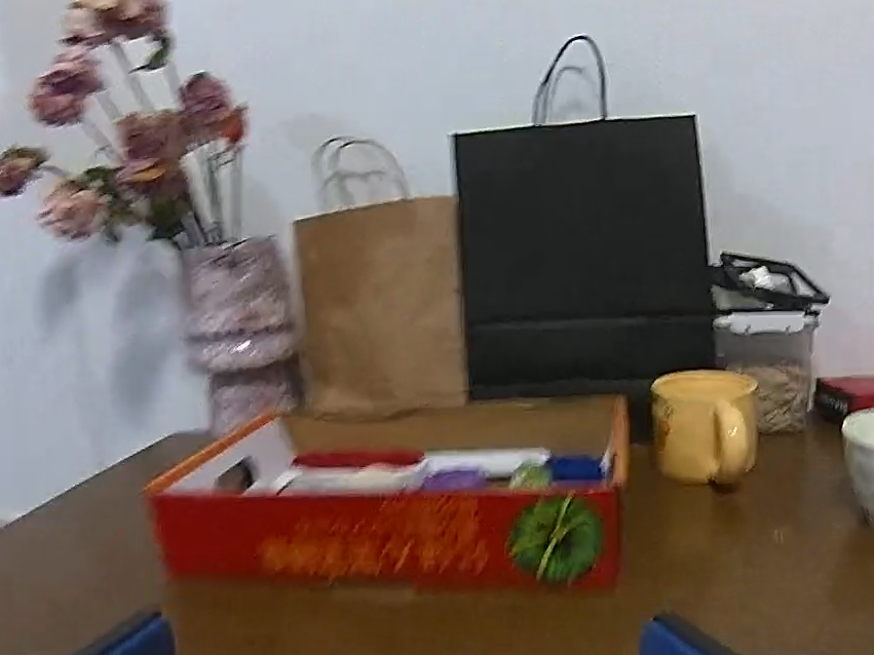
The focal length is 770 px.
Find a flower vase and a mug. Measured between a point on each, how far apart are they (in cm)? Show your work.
Flower vase: at (239, 300), depth: about 83.1 cm
Mug: at (701, 411), depth: about 59.9 cm
Offset across the image: about 45.1 cm
Depth offset = 83.1 - 59.9 = 23.2 cm
Total distance = sqrt(offset across the image^2 + depth offset^2) = sqrt(45.1^2 + 23.2^2) = 50.7 cm
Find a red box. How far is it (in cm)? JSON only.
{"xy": [553, 536], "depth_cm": 45.3}
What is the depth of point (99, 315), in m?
1.026
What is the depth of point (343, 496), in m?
0.479
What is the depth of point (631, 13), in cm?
72.5
